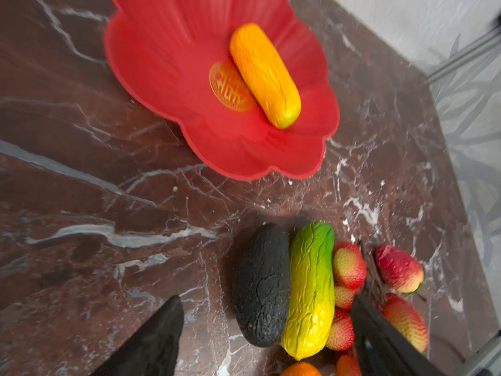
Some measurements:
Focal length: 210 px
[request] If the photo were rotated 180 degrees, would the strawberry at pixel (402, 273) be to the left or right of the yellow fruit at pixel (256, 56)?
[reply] left
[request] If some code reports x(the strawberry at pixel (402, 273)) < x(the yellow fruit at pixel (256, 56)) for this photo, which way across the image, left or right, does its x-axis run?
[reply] left
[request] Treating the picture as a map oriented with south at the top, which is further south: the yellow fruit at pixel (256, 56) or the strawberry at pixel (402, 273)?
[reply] the yellow fruit
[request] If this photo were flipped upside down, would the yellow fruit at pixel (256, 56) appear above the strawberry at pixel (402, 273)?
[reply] no
